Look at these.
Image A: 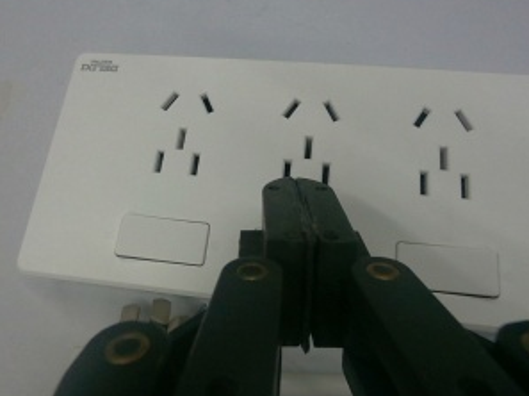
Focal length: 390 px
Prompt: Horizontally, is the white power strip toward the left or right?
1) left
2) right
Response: 2

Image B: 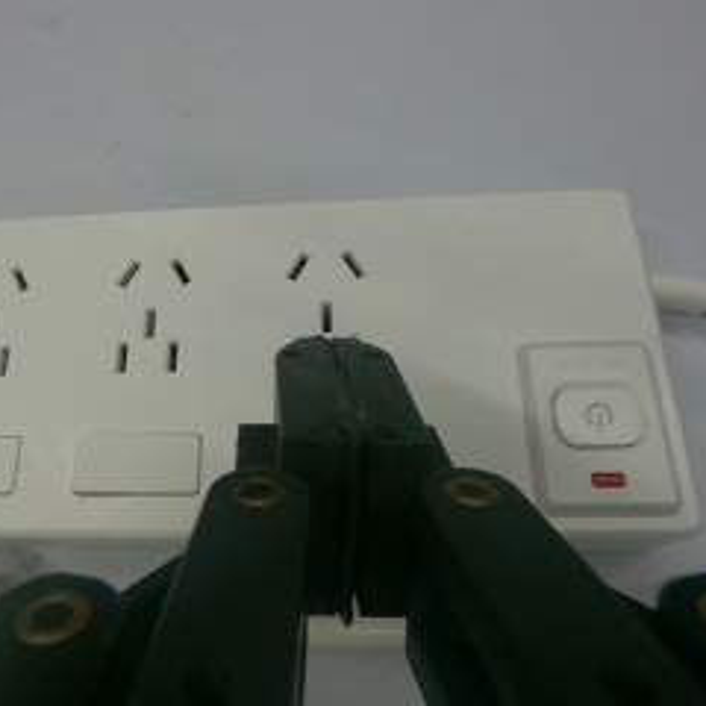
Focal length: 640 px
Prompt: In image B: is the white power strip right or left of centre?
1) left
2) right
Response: 1

